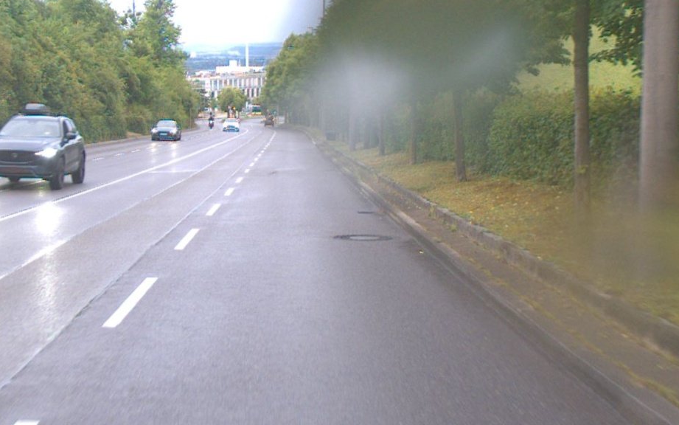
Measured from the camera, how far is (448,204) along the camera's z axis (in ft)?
62.3

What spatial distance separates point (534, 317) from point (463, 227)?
6985mm

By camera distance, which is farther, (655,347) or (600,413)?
(655,347)

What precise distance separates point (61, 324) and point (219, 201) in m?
15.6

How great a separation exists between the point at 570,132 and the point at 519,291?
6.75 metres

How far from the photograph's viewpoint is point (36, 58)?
6130 cm

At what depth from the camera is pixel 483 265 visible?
12572 millimetres

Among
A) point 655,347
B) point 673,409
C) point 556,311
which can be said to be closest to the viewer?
point 673,409

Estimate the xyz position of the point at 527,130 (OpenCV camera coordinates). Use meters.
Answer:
(3.14, -1.32, 20.00)

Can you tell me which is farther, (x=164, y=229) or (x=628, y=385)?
(x=164, y=229)

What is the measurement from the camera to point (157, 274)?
41.7 feet

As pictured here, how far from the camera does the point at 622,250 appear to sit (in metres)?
11.0

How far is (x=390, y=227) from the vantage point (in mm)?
19283

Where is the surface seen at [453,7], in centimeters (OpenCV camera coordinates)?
(145, -248, 1505)

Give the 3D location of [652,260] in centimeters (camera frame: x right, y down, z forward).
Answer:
(236, 34, 913)

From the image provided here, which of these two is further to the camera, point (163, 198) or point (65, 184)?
point (65, 184)

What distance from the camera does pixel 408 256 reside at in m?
14.9

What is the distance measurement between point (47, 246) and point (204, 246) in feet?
6.79

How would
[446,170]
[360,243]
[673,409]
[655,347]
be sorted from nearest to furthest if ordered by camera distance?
[673,409] → [655,347] → [360,243] → [446,170]

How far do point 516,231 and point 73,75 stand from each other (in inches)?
2164

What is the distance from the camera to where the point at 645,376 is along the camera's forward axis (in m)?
7.00

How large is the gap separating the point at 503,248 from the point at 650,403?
681 cm

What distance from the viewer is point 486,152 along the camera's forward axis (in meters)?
24.0
